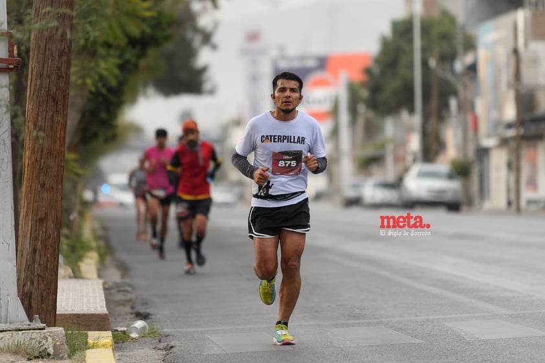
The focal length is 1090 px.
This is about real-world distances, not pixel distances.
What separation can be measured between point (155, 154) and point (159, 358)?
1030 centimetres

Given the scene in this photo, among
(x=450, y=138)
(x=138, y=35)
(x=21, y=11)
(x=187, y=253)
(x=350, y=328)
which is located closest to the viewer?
(x=350, y=328)

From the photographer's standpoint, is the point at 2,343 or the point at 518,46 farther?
the point at 518,46

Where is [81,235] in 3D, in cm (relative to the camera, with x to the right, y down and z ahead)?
(-360, 102, 2045)

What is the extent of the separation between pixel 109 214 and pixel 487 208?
19010 millimetres

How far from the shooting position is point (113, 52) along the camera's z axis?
1750cm

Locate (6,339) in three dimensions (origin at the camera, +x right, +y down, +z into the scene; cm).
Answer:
(-169, 100, 692)

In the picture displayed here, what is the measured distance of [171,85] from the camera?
38.2 meters

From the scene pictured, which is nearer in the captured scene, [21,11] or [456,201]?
[21,11]

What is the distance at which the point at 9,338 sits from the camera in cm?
692

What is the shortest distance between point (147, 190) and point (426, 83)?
59938 millimetres

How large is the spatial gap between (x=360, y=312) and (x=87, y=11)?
4.94 meters

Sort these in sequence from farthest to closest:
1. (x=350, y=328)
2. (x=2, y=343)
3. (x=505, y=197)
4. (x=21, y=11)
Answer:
1. (x=505, y=197)
2. (x=21, y=11)
3. (x=350, y=328)
4. (x=2, y=343)

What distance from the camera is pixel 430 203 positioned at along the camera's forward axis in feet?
148

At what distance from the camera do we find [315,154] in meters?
8.17

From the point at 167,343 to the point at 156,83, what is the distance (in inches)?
1179

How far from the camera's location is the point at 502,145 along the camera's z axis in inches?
2119

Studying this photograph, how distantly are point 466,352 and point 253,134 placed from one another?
2.20 meters

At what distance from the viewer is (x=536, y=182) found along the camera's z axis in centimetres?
4716

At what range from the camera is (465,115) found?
174 ft

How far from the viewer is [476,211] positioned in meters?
47.3

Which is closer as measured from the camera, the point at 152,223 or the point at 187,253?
the point at 187,253

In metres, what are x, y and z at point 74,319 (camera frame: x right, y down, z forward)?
(-1.60, 1.12, 8.80)
